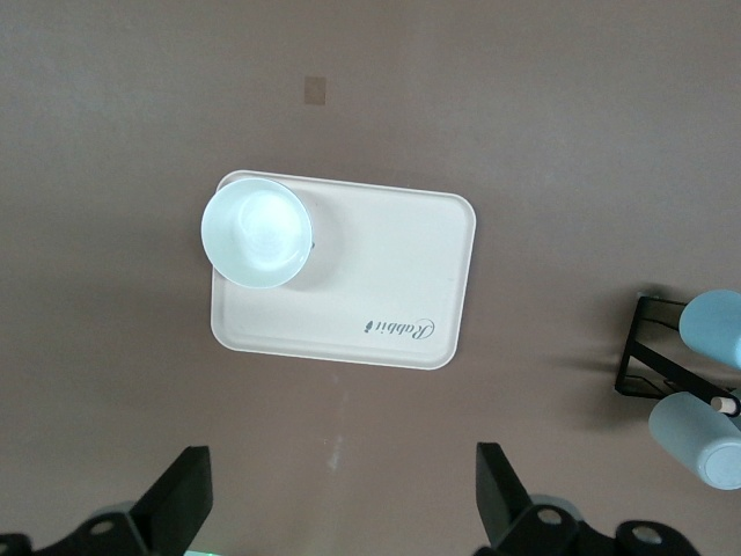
Prompt: you're the gripper. is the white round bowl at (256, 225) less than 0.8 metres from your fingertips?
Response: yes

